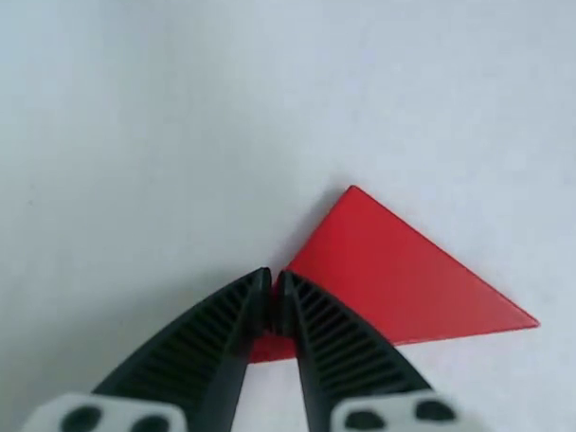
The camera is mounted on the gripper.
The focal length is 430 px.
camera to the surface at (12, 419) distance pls about 12.5 cm
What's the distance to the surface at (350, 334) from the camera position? about 9.8 cm
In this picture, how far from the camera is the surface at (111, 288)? about 12.9 cm
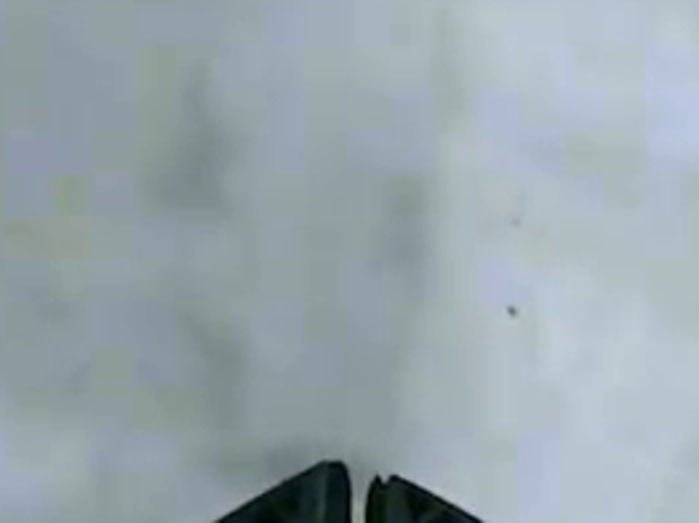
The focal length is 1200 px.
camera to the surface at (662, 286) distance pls about 11.7 cm
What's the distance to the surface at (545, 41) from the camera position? about 11.0 cm
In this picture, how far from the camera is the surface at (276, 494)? about 11.9 cm
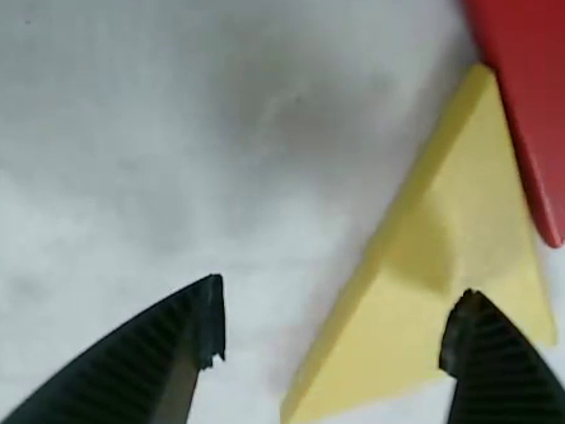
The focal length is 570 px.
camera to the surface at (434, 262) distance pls about 15.1 cm
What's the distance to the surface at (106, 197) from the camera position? about 13.2 cm
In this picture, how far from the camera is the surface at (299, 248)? about 14.5 cm
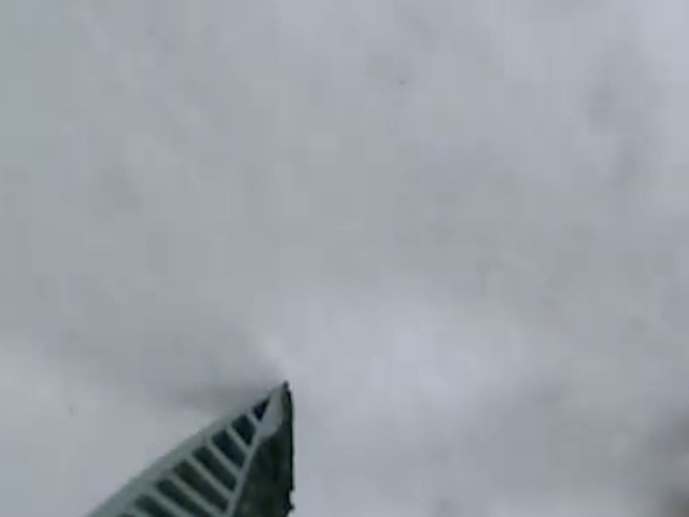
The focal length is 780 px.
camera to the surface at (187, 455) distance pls about 10.4 cm
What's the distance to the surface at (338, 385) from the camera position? about 12.2 cm
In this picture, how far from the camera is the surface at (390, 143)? about 10.5 cm
